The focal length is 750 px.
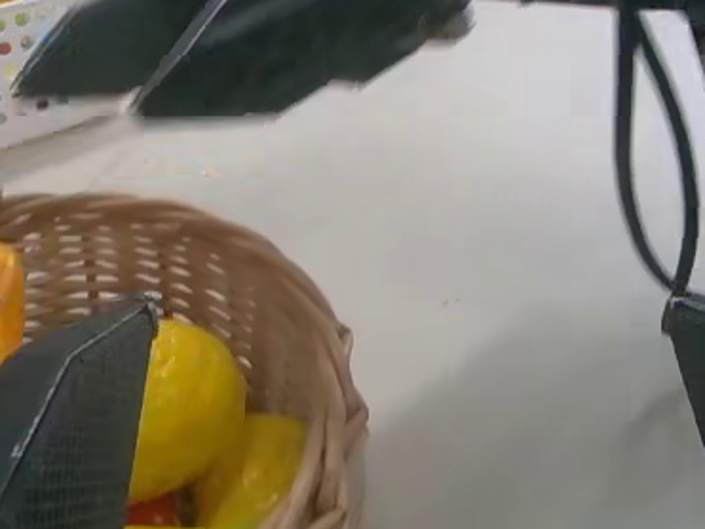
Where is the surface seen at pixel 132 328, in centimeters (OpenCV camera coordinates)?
(-2.8, 0.8, 9.3)

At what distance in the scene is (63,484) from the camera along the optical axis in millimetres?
68

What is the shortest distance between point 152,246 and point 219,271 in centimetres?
3.1

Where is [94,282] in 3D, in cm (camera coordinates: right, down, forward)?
(-10.1, 0.7, 29.0)

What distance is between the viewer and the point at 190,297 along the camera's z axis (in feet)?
0.895

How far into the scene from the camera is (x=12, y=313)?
23.1cm

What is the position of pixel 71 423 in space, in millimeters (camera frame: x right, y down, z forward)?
(-27, 15, 71)

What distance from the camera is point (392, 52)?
0.607 feet

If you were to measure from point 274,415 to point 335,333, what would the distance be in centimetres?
7.6

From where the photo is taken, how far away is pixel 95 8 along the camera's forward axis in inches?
8.13

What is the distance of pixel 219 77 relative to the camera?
0.153 meters

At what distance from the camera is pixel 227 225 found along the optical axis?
24.0 centimetres

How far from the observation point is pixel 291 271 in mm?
219

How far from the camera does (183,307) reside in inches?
10.99
